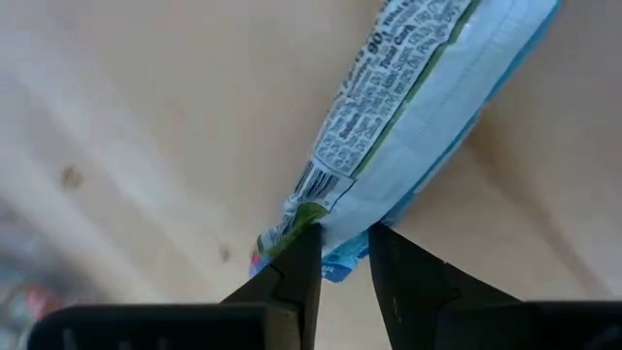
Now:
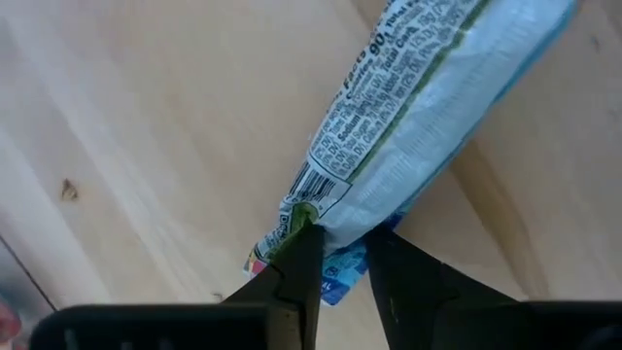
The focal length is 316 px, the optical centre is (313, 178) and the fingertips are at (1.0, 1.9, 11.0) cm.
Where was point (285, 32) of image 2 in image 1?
out of view
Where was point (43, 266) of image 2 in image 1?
[70, 250]
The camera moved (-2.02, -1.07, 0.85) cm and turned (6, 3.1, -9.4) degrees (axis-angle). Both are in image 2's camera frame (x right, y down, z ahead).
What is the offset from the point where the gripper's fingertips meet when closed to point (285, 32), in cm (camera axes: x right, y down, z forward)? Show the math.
In image 1: out of view, so can't triangulate
Estimated depth ≈ 9.0 cm
Right of the camera = (x − centre x) × depth / focal length = (285 − 313) × 9.0 / 316 = -0.8 cm
Down from the camera = (y − centre y) × depth / focal length = (32 − 178) × 9.0 / 316 = -4.2 cm
Offset = (right, down, depth) − fingertips = (-0.8, -4.2, 9.0) − (1.0, 1.9, 11.0) = (-1.8, -6.1, -2.0) cm
Between the fingers? no
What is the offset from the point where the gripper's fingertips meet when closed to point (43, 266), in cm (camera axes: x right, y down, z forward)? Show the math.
In image 1: (70, 250)
Lens distortion: small
With the camera's turn undone = (70, 250) rotated by (-6, -3.1, 9.4) degrees = (23, 244)
Disparity in y = 244 − 266 = -22 px
Pixels from centre = 244 − 178 = 66 px
Depth = (focal length × move down − pixels from centre × move ahead) / disparity = (316 × (-1.07) − 66 × 0.85) / (-22) = (-338.12 − 56.1) / (-22) = -394.22 / (-22) = 17.9 cm
Right of the camera ≈ -15.5 cm
Down from the camera ≈ 5.1 cm
Offset = (right, down, depth) − fingertips = (-15.5, 5.1, 17.9) − (1.0, 1.9, 11.0) = (-16.5, 3.2, 6.9) cm
Between the fingers? no
